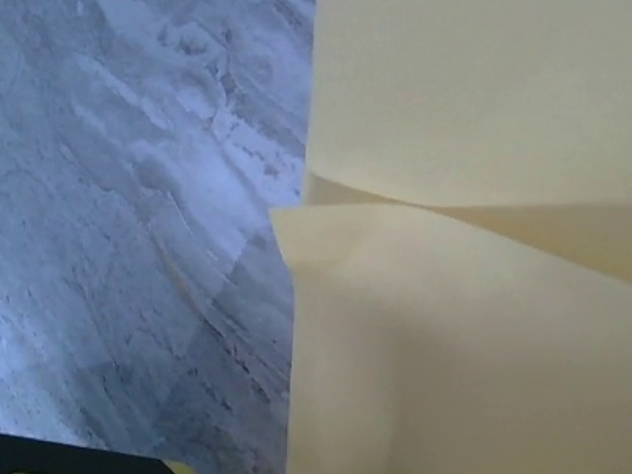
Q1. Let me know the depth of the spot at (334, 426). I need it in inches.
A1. ~3.8in

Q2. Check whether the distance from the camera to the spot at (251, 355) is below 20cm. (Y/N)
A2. Y

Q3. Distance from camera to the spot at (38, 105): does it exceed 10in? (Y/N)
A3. N

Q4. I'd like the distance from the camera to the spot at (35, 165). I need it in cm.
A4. ~15.4cm

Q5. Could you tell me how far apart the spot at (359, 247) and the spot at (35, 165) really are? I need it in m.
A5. ~0.099m

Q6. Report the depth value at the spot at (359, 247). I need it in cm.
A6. ~9.0cm

